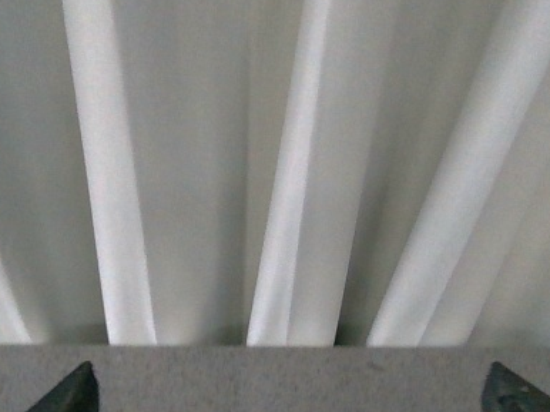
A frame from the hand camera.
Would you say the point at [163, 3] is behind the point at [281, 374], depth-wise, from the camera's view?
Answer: nope
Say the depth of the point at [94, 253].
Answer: 19.7 in
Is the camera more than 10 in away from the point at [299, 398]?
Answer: yep
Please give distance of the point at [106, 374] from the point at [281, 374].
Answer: 6.4 in
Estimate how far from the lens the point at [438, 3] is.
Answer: 15.3 in
